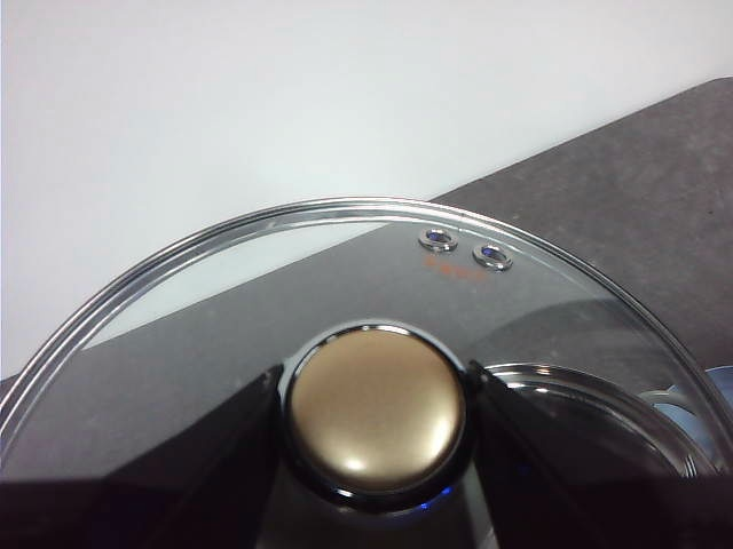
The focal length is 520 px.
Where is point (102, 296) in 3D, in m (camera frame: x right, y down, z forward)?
(-0.090, 0.007, 0.173)

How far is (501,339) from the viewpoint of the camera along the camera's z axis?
17.4 centimetres

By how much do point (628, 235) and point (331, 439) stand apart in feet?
2.367

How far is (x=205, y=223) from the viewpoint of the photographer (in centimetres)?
74.9

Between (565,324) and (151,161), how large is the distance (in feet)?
2.079

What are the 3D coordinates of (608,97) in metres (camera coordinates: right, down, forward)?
(0.417, -0.318, 0.935)

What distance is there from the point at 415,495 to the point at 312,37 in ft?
2.252

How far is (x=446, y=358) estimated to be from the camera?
0.113 meters

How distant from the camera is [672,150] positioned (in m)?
0.856

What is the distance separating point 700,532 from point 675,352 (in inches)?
5.14

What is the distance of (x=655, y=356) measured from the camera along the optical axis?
0.549ft

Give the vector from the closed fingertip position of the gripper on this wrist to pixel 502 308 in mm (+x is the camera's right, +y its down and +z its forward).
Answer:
(44, -15, 47)

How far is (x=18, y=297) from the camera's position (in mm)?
696

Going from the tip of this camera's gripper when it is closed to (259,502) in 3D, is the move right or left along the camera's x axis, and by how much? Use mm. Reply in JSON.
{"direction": "left", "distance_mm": 23}

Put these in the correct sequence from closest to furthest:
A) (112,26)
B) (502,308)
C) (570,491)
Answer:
1. (570,491)
2. (502,308)
3. (112,26)

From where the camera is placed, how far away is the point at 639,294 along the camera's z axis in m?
0.637

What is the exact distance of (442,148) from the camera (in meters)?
0.848

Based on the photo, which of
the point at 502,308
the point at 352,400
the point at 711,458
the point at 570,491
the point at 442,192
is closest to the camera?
the point at 570,491

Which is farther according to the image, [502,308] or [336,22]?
[336,22]

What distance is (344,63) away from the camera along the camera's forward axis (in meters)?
0.713

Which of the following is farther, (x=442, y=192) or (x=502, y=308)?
(x=442, y=192)

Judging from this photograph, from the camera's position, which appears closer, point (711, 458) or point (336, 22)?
point (711, 458)

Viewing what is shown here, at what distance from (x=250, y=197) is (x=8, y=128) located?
0.292 meters

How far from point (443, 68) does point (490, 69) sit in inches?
3.31

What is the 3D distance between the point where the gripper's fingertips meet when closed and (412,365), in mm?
26

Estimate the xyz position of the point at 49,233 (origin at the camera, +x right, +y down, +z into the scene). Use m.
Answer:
(-0.417, -0.053, 0.670)

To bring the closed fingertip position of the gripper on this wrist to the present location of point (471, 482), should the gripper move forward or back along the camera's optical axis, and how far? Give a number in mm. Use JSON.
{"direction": "back", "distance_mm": 21}
